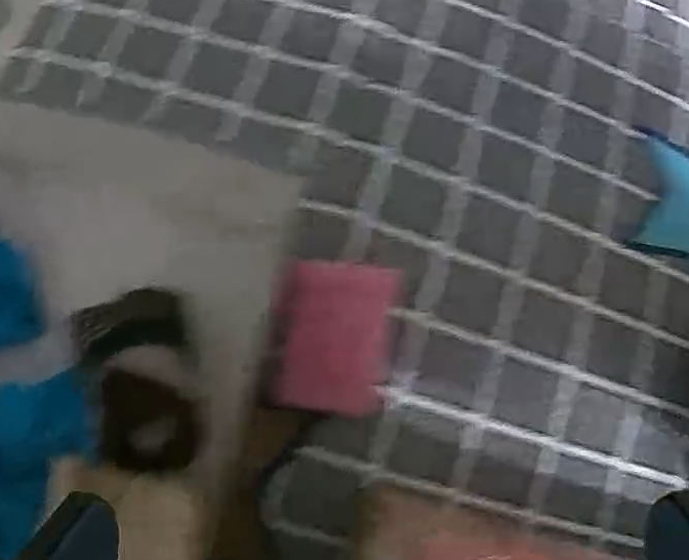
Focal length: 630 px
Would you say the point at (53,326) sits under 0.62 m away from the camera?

Yes.

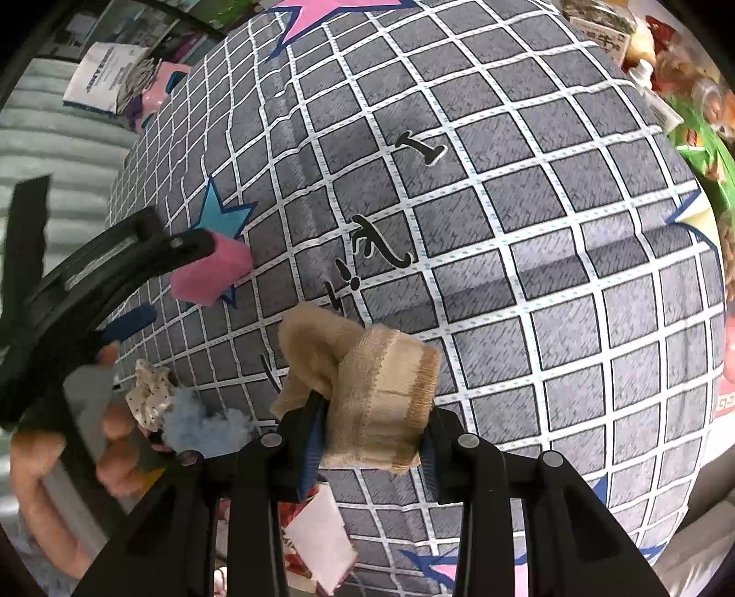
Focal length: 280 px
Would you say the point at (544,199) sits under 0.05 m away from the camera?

No.

